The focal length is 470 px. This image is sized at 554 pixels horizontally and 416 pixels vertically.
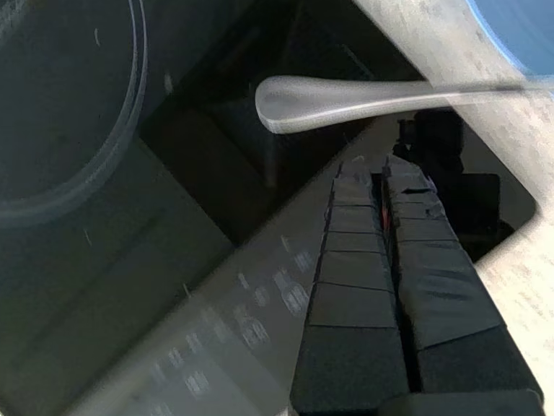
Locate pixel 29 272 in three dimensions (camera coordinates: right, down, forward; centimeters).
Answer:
(-13.5, 3.5, 27.9)

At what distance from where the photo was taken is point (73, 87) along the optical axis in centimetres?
25.5

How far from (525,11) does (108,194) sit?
0.21 metres

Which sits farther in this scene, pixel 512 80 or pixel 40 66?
pixel 40 66

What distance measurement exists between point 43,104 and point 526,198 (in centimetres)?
24.6

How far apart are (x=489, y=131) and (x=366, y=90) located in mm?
58

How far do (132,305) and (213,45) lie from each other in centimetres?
14.2

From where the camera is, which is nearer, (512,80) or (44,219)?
(512,80)

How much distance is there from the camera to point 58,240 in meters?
0.27

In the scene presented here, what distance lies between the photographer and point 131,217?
25.5 cm

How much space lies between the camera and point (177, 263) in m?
0.25

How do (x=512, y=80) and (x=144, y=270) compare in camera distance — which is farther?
(x=144, y=270)

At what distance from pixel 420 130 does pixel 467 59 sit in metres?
0.04

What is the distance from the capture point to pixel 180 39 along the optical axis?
0.768 ft

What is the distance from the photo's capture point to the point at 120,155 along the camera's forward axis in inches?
9.92

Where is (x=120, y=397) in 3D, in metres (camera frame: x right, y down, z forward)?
(-0.084, 0.104, 0.272)

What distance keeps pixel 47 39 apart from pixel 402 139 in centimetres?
19.0

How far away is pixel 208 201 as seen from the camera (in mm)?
241

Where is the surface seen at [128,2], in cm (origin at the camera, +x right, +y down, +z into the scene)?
(-7.2, -10.2, 24.0)

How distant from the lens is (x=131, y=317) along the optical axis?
0.26 metres

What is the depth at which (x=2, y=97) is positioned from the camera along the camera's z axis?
0.27 meters
